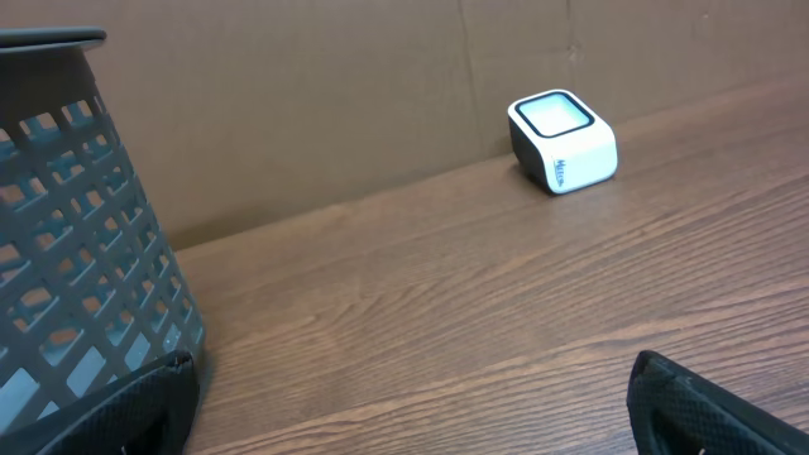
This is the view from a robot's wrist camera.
For alignment with the grey basket @ [99, 311], what lateral step should the arm take, in cm? Digits only. Count left as positive.
+18.0

How much more forward travel do the fingers need to be level with the grey basket @ [99, 311], in cm? Digits only.
12.2

